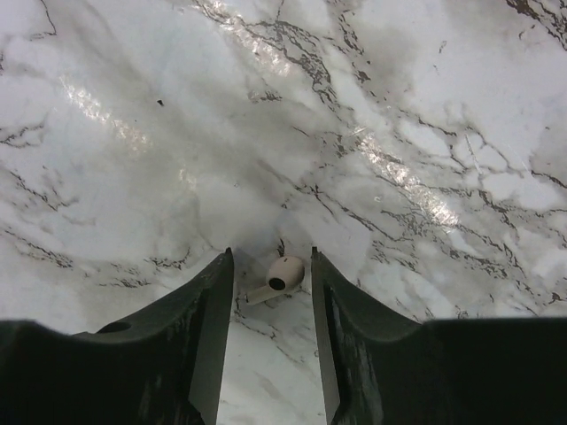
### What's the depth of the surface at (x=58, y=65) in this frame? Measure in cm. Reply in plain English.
Roughly 13.2 cm.

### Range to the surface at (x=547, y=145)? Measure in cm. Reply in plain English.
It's about 13.9 cm away.

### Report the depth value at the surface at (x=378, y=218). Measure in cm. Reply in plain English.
Maybe 14.9 cm.

